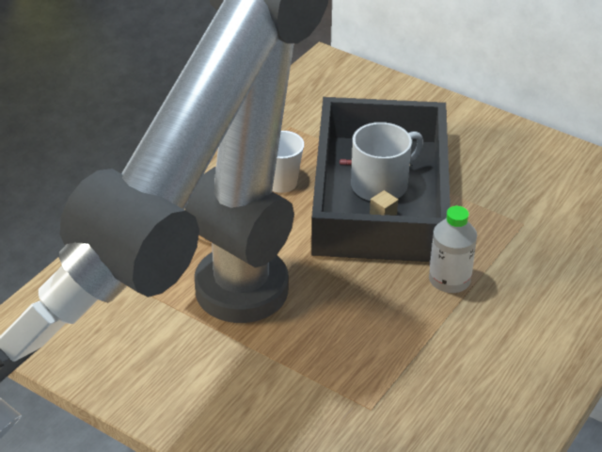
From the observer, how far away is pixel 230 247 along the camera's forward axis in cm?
160.2

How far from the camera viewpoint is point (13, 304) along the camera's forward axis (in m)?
1.714

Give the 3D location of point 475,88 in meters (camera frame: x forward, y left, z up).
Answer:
(2.162, -0.312, 0.244)

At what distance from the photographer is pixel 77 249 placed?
4.219 feet

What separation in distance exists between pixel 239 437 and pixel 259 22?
20.60 inches

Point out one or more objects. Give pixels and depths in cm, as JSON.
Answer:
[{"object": "bottle", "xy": [452, 251], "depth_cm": 168.4}, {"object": "mug", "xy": [382, 169], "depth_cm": 183.2}]

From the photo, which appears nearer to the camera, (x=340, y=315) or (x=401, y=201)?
(x=340, y=315)

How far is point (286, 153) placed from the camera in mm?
1912

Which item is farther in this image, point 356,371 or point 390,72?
point 390,72

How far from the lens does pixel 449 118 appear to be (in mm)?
2055

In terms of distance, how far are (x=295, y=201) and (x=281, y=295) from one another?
0.235 m

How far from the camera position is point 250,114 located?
1517 mm

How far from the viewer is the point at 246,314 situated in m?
1.672

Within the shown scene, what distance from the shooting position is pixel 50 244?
2.845 meters

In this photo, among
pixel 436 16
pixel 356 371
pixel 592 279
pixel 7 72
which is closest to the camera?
pixel 356 371

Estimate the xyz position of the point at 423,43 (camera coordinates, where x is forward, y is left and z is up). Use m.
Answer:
(2.172, -0.220, 0.326)

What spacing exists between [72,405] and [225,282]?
266mm

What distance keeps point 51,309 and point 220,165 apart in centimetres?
36.4
